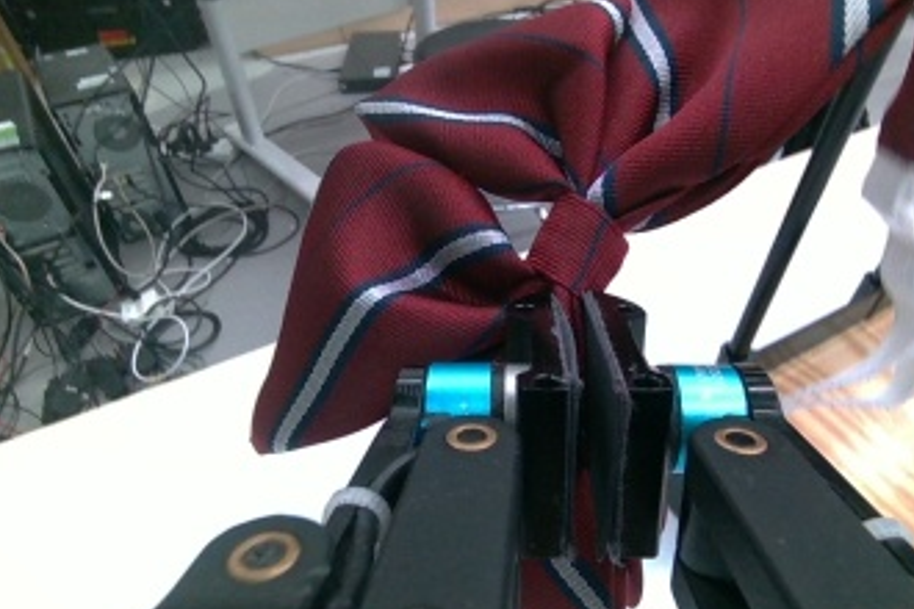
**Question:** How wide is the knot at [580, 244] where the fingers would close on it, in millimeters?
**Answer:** 17 millimeters

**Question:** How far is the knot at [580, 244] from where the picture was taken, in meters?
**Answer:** 0.112 meters

